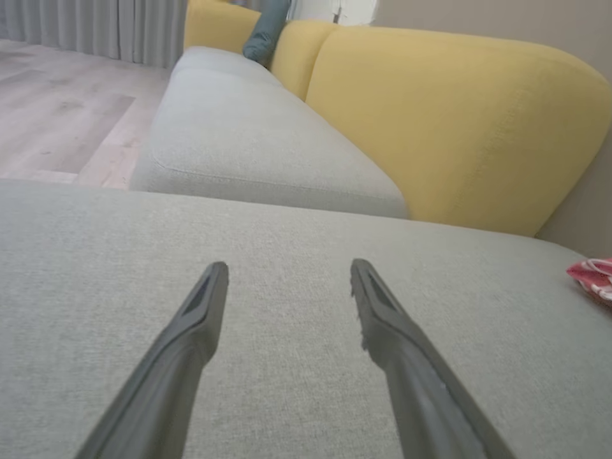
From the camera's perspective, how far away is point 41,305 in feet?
0.614

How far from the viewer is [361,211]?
2.154 feet

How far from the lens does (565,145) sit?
2.028ft

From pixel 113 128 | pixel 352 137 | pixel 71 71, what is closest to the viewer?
pixel 352 137

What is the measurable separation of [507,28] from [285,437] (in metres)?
1.208

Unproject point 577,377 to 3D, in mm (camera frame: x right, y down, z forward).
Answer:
(235, 128, 265)

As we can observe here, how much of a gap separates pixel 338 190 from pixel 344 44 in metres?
0.868

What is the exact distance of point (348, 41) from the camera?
1198 millimetres

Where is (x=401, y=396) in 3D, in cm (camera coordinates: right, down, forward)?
(2.2, 3.8, 7.0)

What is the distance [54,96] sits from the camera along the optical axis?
1.650 m

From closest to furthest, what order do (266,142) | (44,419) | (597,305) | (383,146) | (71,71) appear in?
1. (44,419)
2. (597,305)
3. (266,142)
4. (383,146)
5. (71,71)

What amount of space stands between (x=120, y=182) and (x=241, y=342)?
1094mm

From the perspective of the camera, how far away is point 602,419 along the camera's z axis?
0.234 metres

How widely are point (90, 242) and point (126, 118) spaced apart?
172.0cm

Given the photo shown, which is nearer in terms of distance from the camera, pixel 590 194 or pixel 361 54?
pixel 590 194

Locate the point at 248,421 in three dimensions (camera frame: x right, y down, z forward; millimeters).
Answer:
(-32, 106, 164)

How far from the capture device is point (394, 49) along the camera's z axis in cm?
91.7

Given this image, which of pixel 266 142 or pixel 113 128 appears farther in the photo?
pixel 113 128

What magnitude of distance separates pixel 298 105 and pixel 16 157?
1.025m

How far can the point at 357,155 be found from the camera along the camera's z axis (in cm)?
80.9

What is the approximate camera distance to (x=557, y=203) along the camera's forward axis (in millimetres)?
721

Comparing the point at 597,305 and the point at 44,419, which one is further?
the point at 597,305

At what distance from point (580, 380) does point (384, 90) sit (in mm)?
849
